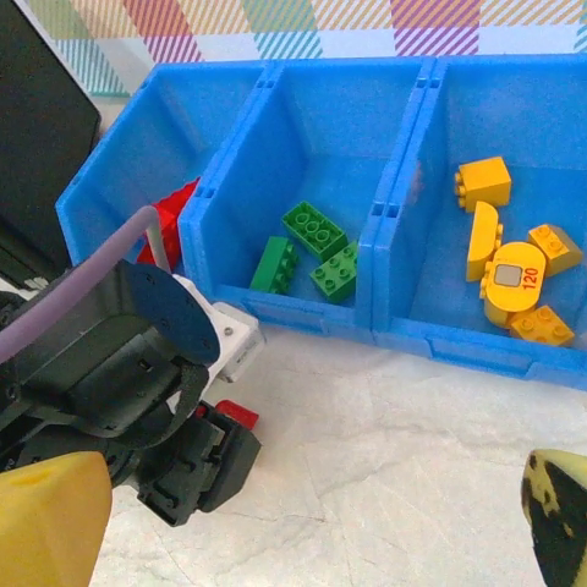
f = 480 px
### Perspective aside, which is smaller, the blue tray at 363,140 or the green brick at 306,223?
green brick

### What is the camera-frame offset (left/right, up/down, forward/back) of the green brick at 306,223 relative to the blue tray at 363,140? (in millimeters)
left: 58; down: 89; back: 25

